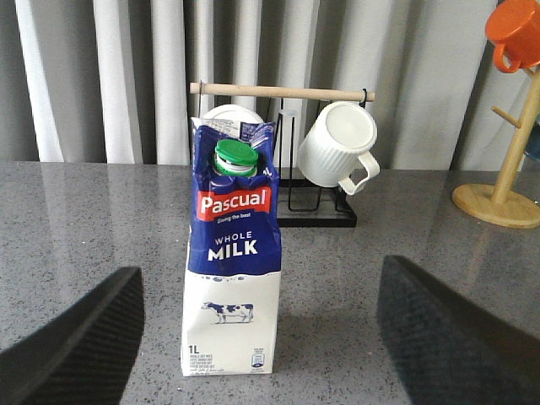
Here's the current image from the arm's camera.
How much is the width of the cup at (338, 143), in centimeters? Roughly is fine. 10
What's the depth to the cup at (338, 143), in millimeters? 495
